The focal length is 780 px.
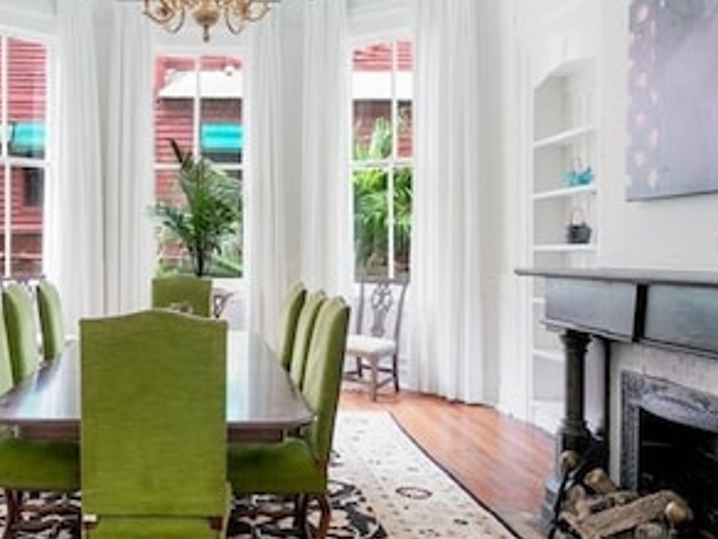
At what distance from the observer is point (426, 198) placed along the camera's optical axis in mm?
6170

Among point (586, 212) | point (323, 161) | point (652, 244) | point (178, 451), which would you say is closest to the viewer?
point (178, 451)

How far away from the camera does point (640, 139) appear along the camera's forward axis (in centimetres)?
342

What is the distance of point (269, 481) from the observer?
2636 millimetres

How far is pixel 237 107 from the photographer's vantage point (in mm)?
6687

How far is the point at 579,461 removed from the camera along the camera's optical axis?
3.47 metres

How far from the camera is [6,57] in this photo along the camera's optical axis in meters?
5.83

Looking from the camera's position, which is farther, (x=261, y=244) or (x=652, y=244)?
(x=261, y=244)

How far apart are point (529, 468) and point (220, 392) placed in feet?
9.09

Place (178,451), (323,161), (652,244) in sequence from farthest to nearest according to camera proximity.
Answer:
(323,161), (652,244), (178,451)

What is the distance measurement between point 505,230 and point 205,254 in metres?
2.30

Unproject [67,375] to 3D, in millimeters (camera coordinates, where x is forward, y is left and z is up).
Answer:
(2777, 1092, -399)

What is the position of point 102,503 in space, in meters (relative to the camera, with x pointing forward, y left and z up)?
(2.03, 0.69, -0.63)

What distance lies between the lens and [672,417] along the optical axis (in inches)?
121

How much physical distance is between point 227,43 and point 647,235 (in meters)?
4.19

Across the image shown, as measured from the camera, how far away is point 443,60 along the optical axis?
237 inches

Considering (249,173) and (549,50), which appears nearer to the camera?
(549,50)

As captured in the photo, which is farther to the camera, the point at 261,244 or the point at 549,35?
the point at 261,244

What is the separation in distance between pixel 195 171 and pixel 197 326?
173 inches

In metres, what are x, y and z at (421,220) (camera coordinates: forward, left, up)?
(6.19, -0.43, 0.38)

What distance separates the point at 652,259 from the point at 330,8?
388 cm

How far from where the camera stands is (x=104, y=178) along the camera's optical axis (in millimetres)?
6165

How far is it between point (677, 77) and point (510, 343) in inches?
117
